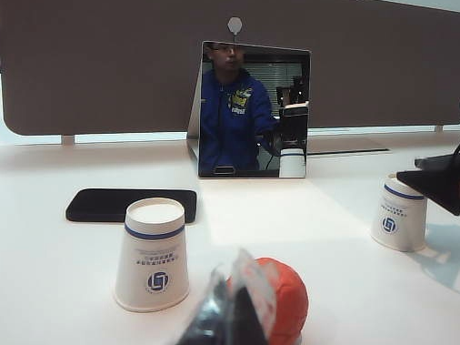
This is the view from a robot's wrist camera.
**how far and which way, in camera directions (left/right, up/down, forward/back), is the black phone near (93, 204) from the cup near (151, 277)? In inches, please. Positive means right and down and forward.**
-5, -1, 7

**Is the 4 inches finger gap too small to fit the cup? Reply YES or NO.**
NO.

